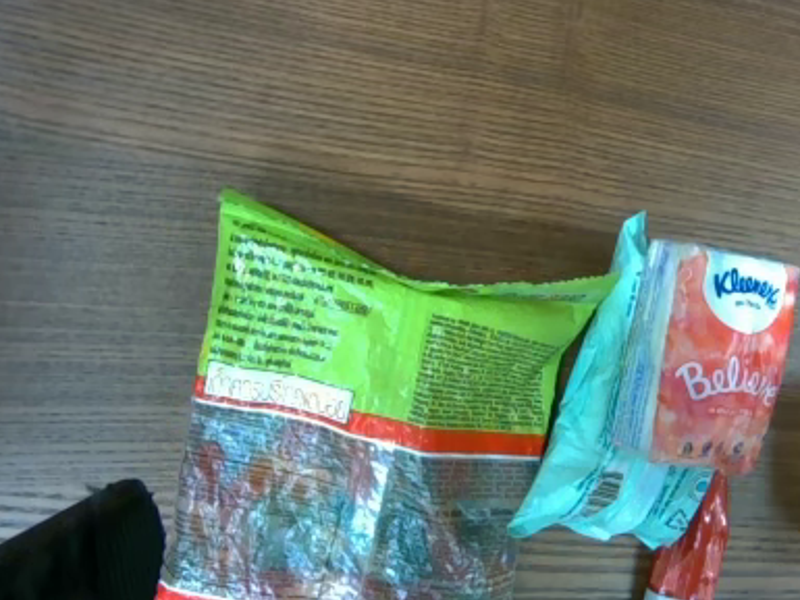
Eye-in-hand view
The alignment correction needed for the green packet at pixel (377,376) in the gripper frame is 0.04 metres to the left and 0.06 metres down.
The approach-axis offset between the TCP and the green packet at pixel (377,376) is 0.12 metres.
